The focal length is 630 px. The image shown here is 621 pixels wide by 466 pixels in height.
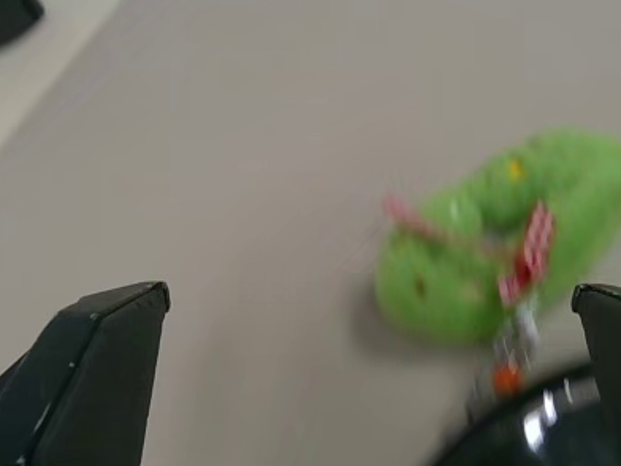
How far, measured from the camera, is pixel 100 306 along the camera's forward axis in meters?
0.08

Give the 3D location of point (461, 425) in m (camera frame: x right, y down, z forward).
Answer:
(0.039, 0.050, 0.159)

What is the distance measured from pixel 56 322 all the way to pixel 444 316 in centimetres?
11.6

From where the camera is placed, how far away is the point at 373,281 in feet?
0.65

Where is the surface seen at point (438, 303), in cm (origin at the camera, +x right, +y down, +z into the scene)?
(3.5, 2.0, 17.2)

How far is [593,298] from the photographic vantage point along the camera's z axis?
10.1 cm

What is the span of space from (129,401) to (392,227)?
0.14 m

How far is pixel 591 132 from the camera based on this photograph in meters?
0.21

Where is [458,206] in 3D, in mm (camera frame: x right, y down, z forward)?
(44, -8, 186)

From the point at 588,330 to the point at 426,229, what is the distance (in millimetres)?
85

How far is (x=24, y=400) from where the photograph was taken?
6.5 centimetres

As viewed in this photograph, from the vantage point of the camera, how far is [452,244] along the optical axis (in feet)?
0.58

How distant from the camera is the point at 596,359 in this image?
0.10 metres

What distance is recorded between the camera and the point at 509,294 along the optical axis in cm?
16.6

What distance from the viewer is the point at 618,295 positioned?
93 mm

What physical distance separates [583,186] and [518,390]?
62mm
